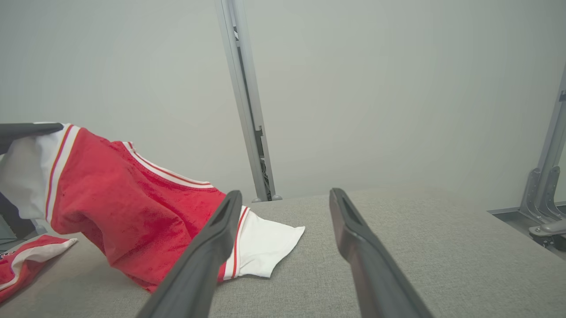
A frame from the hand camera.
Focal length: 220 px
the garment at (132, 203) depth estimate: 26.4 cm
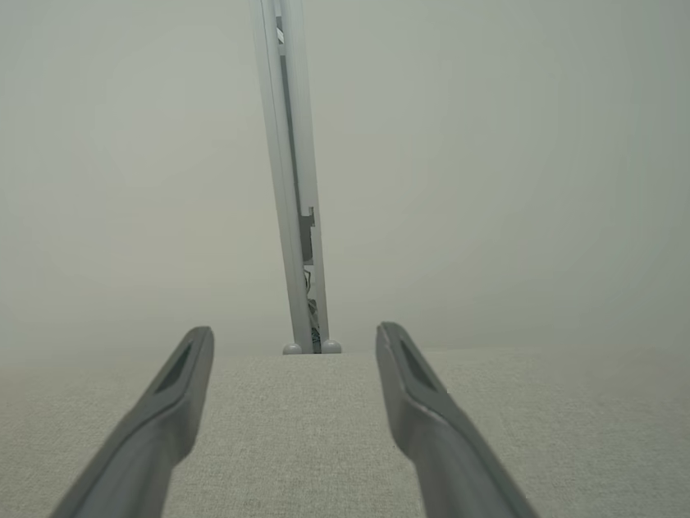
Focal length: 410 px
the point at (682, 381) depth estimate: 39.0 cm
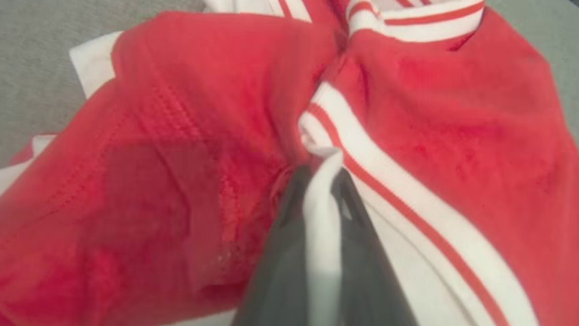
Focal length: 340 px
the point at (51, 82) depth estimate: 15.1 cm
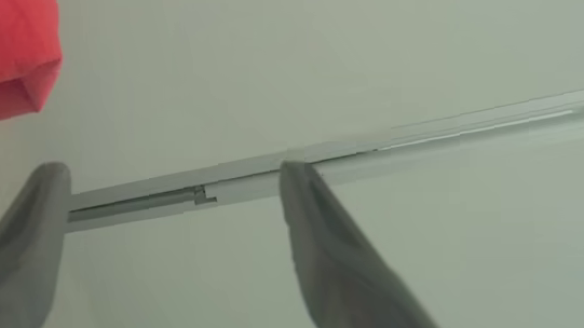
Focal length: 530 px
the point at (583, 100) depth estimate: 84.9 cm
